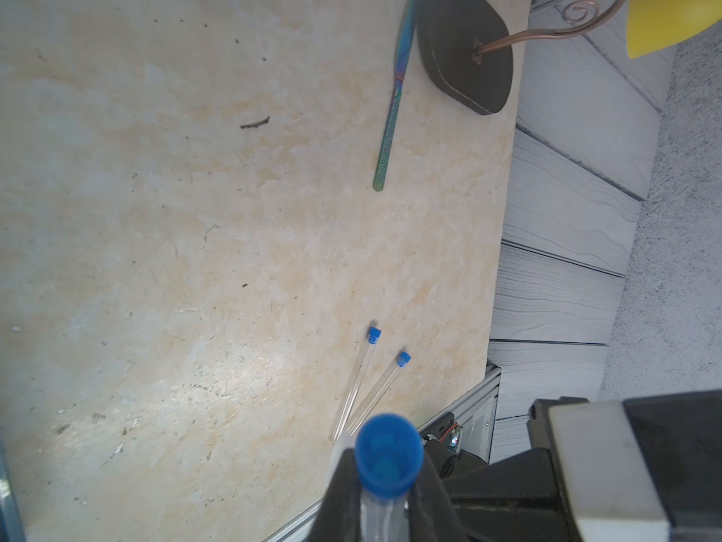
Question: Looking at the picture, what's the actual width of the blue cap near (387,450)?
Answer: 1.7cm.

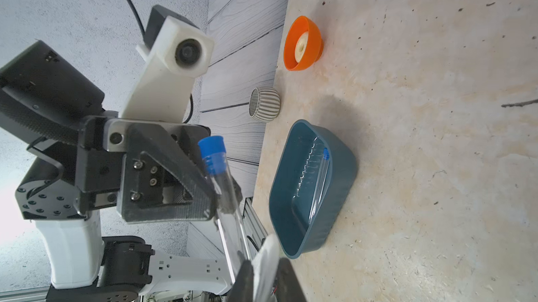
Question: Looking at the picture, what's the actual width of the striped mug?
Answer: 9.1cm.

